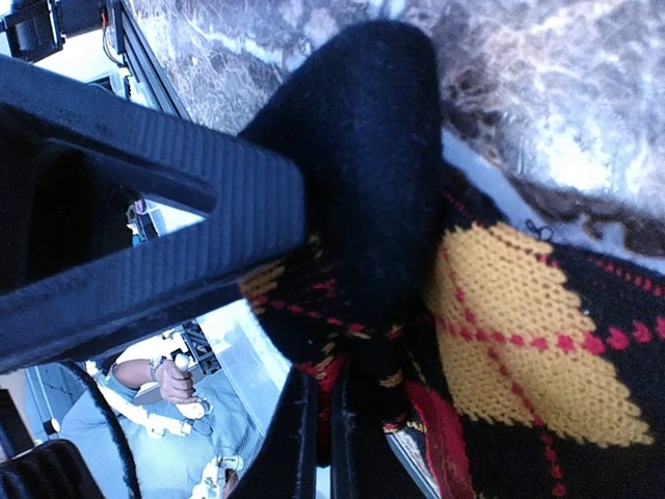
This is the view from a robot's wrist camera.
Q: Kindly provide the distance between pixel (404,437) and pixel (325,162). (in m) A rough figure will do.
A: 0.10 m or so.
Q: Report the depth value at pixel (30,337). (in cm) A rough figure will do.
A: About 4 cm from the camera.
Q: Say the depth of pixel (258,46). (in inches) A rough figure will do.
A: About 4 in from the camera.
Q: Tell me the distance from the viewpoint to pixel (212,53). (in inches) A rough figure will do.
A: Roughly 5 in from the viewpoint.
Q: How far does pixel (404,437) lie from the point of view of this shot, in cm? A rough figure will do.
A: About 11 cm from the camera.
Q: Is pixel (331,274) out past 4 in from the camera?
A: no
